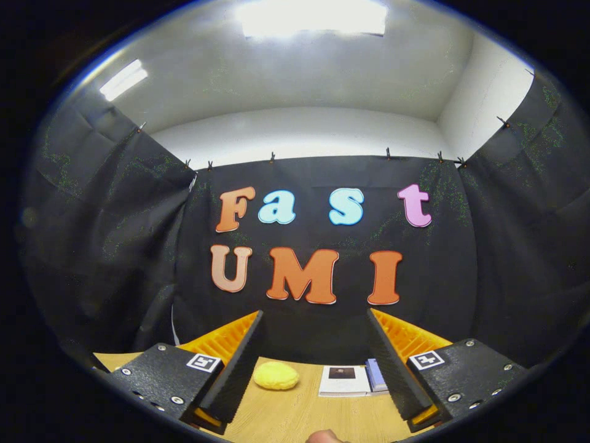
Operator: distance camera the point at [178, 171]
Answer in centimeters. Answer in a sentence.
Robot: Measured from the camera, the point at [178, 171] is 142.8 cm away.
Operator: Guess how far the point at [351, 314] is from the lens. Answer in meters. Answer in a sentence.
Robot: The point at [351, 314] appears at a camera distance of 0.867 m.
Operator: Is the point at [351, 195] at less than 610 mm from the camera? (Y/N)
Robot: N
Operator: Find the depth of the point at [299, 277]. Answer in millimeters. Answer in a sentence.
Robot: Relative to the camera, the point at [299, 277] sits at a depth of 1017 mm.
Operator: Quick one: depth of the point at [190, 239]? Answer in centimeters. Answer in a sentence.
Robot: Relative to the camera, the point at [190, 239] sits at a depth of 129.3 cm.
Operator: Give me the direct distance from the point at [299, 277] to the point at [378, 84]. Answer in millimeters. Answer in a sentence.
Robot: distance from the point at [299, 277] to the point at [378, 84] is roughly 2668 mm
